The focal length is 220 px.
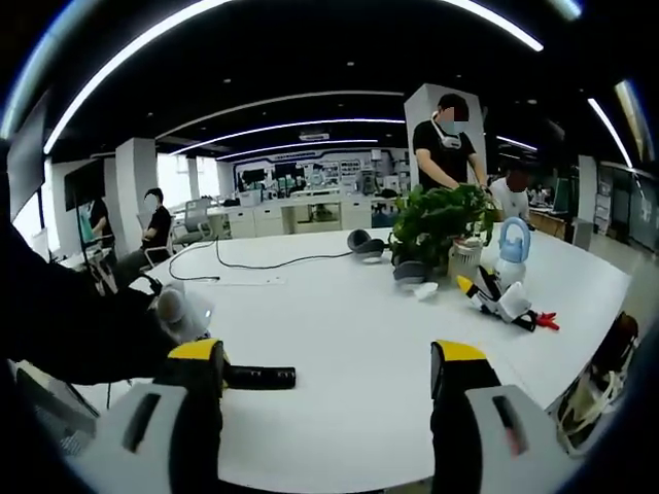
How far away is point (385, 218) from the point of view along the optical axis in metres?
2.677

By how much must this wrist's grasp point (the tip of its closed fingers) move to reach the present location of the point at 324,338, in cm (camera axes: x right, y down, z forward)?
(-1.7, 12.7, 28.2)

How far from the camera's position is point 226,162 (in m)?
5.045

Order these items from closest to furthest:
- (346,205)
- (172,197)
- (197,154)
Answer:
(346,205), (172,197), (197,154)

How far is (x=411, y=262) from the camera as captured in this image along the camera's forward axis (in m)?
0.526

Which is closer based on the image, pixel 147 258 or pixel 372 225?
pixel 147 258

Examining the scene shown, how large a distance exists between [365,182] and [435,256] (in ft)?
8.866

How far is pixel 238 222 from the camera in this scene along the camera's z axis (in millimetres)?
2735

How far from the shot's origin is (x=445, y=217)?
52.1 cm

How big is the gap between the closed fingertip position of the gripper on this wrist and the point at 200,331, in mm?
187

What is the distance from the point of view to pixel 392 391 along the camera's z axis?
26.7 cm

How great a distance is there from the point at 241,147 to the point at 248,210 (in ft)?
11.020

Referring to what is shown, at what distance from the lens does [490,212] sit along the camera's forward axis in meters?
0.528

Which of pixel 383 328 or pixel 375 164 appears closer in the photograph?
pixel 383 328

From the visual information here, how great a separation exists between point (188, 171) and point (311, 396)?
613.0 centimetres

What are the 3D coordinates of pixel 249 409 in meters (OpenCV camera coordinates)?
(-0.117, 0.244, 0.244)

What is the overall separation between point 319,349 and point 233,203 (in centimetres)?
320.8

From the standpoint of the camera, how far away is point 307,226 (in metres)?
3.478

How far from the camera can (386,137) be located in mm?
4681

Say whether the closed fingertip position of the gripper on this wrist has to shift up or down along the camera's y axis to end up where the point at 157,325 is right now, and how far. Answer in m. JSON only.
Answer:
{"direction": "down", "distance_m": 0.039}

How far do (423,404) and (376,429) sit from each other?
7.9cm

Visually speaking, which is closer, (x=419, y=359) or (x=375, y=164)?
(x=419, y=359)

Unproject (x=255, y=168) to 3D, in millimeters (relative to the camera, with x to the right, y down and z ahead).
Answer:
(-1822, -2007, 5053)

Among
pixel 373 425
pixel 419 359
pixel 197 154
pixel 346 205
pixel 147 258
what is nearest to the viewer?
pixel 373 425

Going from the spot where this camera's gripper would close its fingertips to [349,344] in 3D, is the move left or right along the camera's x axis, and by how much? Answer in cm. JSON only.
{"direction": "right", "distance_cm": 3.1}

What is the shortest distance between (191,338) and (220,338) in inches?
9.47

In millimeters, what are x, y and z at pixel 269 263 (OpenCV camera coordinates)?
(-226, 65, 819)
